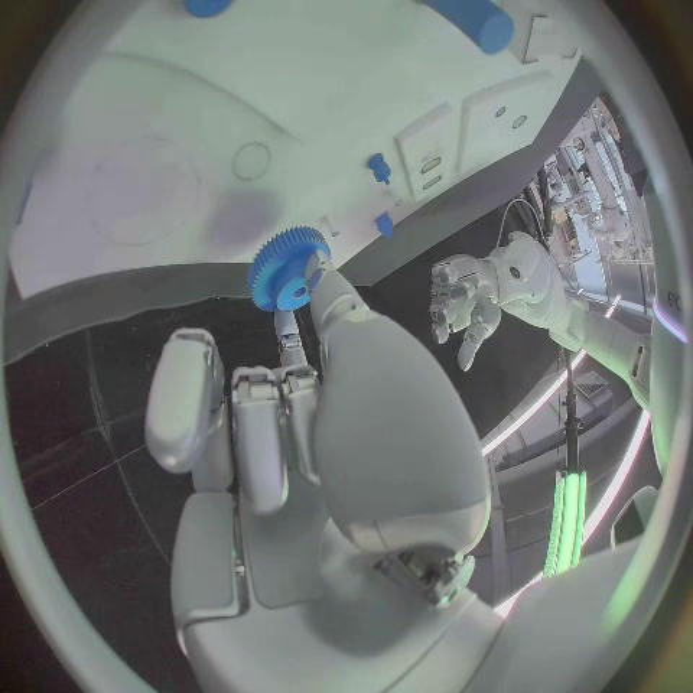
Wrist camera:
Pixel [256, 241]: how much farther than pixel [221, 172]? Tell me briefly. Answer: About 8.0 cm further away.
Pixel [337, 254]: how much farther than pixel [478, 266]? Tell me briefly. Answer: About 6.9 cm further away.
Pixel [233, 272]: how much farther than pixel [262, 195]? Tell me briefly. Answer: About 6.6 cm further away.
